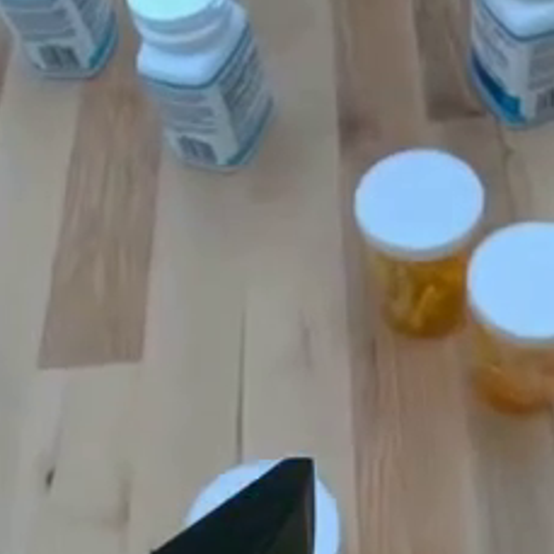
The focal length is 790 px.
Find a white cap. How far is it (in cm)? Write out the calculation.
Location: (419, 187)
Edge pixels: (356, 205), (482, 205)
Span in the image = 482 - 356 = 126 px
True span ~ 4.4 cm
Distance = focal length * true span / span in the image = 790 * 4.4 / 126 = 27.6 cm
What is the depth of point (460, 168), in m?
0.281
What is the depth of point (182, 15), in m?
0.308
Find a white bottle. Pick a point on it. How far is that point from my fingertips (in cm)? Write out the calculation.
Where the fingertips would meet: pixel (462, 495), depth ~ 10.9 cm
White bottle: pixel (199, 66), depth ~ 32.5 cm
Ahead = object depth - fingertip depth = 32.5 - 10.9 = 21.6 cm
Right of the fingertips ~ -8.8 cm
Down from the fingertips ~ -14.0 cm
Straight-line distance = sqrt(ahead**2 + right**2 + down**2) = sqrt(21.6**2 + (-8.8)**2 + (-14.0)**2) = 27.2 cm
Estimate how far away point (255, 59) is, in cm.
35.9
